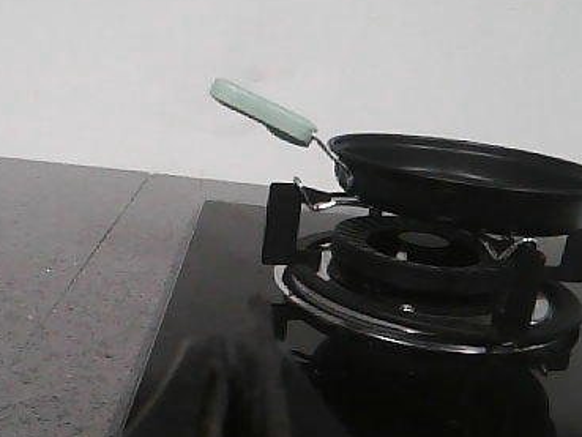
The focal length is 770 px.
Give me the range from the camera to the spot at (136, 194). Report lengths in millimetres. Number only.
663
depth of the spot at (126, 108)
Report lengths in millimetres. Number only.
720
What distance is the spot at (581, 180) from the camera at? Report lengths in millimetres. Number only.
467
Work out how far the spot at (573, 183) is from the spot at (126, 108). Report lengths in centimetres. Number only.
41.4
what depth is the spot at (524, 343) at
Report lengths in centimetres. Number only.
41.2
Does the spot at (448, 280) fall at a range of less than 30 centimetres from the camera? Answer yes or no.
No
